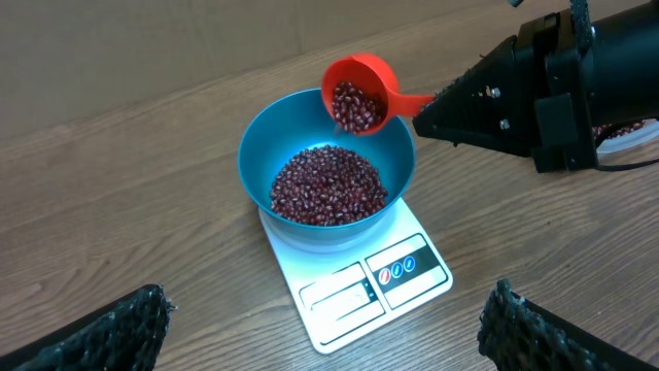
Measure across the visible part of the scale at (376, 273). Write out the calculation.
Actual size: about 15.0 cm
Edge pixels: (289, 284), (421, 227)
Apparent size = sqrt((421 - 289)^2 + (284 - 227)^2) = 144 px
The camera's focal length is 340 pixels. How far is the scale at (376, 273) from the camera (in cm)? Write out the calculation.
Depth = focal length * actual size / apparent size = 340 * 15.0 / 144 = 35.4 cm
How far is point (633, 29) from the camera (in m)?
0.157
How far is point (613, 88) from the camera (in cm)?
16.3
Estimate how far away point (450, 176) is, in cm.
42.0
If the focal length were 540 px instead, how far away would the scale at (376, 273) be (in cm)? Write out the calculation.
Depth = focal length * actual size / apparent size = 540 * 15.0 / 144 = 56.2 cm
